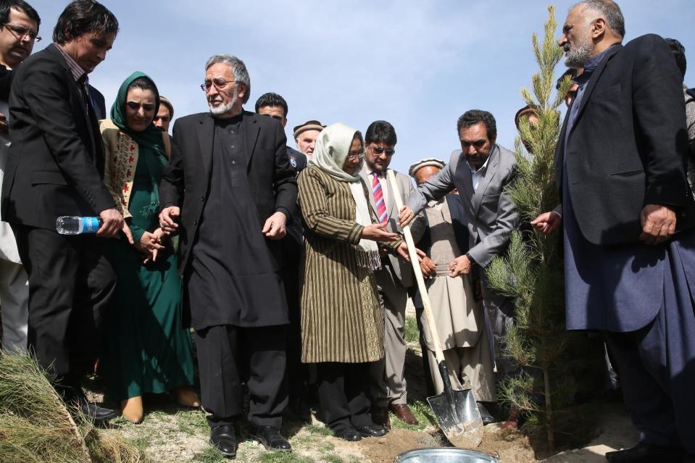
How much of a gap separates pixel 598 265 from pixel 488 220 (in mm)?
1404

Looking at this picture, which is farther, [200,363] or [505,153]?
[505,153]

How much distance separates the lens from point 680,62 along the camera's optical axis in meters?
3.73

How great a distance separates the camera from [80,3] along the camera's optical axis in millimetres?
3510

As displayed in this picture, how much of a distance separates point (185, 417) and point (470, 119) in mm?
2990

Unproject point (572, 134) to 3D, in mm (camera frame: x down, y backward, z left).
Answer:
(-527, -3324, -1223)

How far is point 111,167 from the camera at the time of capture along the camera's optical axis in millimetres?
4066

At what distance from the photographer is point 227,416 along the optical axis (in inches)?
145

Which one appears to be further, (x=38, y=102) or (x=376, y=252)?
(x=376, y=252)

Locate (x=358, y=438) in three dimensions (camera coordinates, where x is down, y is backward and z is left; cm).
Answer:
(140, -414, -7)

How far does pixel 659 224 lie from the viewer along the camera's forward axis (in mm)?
2875

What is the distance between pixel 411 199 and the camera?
16.4ft

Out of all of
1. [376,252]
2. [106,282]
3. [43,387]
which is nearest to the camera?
[43,387]

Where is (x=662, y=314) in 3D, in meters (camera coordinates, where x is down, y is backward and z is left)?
(0.40, -2.96, -1.52)

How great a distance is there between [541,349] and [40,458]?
2877 mm

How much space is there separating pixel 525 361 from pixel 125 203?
2.84m

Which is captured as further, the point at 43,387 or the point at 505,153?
the point at 505,153

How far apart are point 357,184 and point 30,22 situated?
8.07 feet

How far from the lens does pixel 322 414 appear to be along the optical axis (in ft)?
14.9

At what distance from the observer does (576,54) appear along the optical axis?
343 cm

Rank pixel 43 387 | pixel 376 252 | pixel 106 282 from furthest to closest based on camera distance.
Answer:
pixel 376 252
pixel 106 282
pixel 43 387

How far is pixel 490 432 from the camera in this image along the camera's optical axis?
448 cm

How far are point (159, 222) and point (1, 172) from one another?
1012mm
